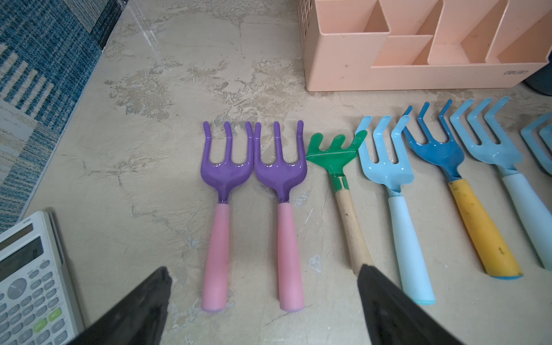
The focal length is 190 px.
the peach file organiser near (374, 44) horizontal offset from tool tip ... 0.13 m right
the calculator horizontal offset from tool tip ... 0.24 m left
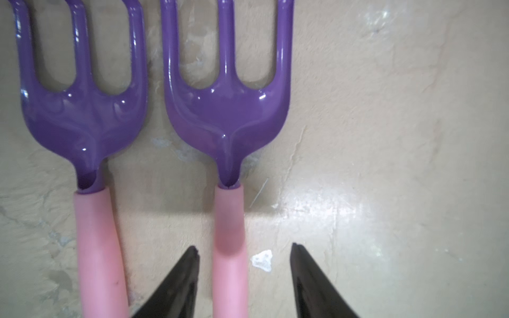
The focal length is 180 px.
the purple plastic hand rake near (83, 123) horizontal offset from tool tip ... 0.09 m left
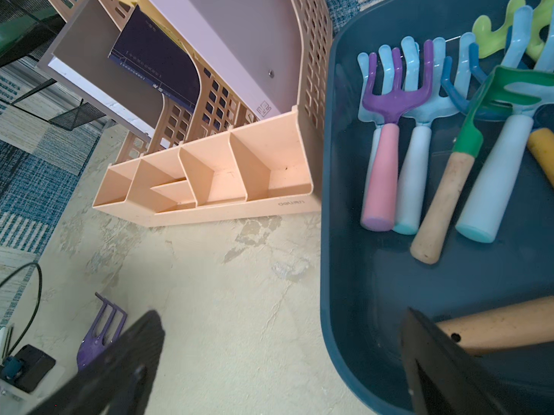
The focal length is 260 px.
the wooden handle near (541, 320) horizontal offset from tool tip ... 0.16 m right
